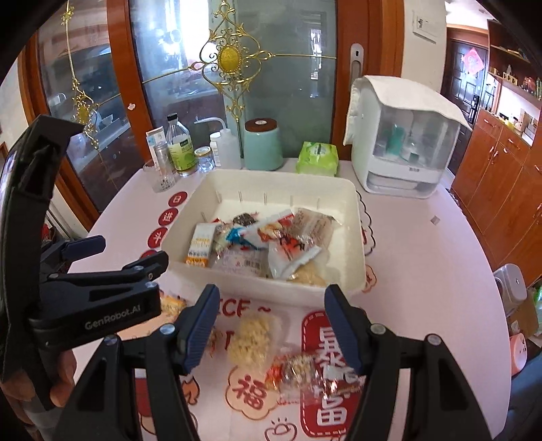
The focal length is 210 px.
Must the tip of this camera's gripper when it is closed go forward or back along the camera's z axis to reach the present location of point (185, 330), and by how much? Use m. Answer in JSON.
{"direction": "back", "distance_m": 0.053}

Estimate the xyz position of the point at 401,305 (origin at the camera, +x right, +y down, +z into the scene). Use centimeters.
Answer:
(23.0, 12.7, 30.1)

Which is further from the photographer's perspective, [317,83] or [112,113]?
[112,113]

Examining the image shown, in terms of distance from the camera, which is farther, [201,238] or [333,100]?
[333,100]

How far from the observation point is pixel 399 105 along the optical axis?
0.292 metres

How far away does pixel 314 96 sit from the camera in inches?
19.78

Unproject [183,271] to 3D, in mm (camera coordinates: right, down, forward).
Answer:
(-135, 59, 295)

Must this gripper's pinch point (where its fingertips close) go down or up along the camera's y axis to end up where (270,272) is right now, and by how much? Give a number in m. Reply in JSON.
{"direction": "down", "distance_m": 0.027}

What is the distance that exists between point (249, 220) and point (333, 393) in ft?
1.153

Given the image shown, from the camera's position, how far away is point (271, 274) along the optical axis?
0.333 m

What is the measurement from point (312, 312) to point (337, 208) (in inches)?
9.34

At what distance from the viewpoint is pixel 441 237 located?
387 millimetres

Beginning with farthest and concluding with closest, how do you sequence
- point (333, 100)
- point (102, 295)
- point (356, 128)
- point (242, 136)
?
point (242, 136) > point (333, 100) > point (356, 128) > point (102, 295)

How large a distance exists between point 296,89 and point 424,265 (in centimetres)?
56.2

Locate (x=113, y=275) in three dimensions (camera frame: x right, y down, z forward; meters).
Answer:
(-0.099, 0.026, 0.100)

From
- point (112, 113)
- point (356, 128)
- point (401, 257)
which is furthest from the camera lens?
point (112, 113)

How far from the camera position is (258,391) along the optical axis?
233 millimetres

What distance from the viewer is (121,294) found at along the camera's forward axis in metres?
0.085

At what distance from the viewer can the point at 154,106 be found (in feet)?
1.675

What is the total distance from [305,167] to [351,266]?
283 mm

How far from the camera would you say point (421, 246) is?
0.378m

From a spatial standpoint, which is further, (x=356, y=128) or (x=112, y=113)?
(x=112, y=113)

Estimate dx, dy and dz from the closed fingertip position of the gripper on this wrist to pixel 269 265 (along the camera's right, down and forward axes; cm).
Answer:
(-0.5, 1.2, 18.1)

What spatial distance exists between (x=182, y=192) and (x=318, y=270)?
426 millimetres

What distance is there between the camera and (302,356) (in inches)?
9.38

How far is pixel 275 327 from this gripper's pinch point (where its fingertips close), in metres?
0.201

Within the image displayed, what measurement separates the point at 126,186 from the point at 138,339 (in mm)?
740
